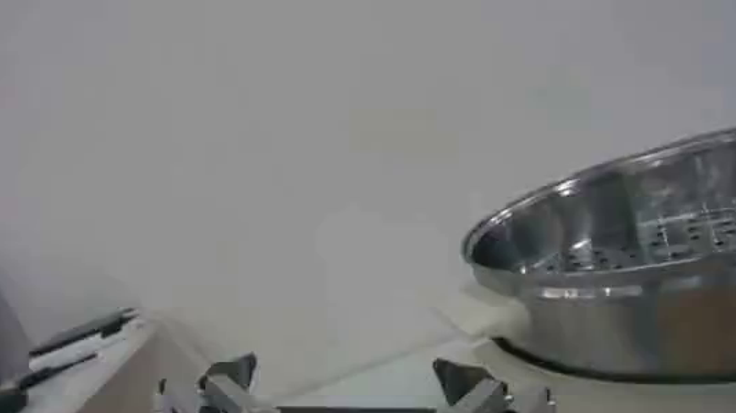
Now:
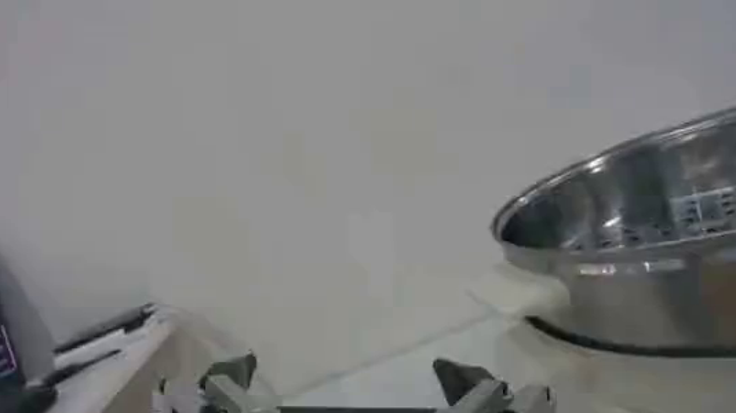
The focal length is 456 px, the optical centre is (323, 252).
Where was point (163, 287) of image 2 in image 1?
[143, 292]
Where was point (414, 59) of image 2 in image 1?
[398, 75]
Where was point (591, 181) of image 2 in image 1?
[561, 203]
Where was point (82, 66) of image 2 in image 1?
[68, 69]
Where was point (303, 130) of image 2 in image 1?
[288, 140]
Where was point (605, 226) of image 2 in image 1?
[575, 247]
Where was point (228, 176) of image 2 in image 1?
[211, 184]
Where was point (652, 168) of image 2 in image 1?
[622, 192]
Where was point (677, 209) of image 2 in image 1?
[644, 233]
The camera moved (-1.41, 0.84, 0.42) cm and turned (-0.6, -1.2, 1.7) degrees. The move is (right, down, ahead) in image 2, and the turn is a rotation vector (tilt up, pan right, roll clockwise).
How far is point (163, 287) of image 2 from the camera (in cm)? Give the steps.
In image 1: (143, 292)
Lens distortion: small
With the camera's turn undone = (143, 292) rotated by (0.6, 1.2, -1.7) degrees = (155, 292)
Parallax in x = 155 − 163 = -8 px, too small to triangulate
Depth ≈ 75.5 cm
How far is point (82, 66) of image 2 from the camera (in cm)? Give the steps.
In image 1: (68, 69)
Lens distortion: small
With the camera's turn undone = (68, 69) rotated by (0.6, 1.2, -1.7) degrees = (74, 73)
Parallax in x = 74 − 82 = -8 px, too small to triangulate
Depth ≈ 68.6 cm
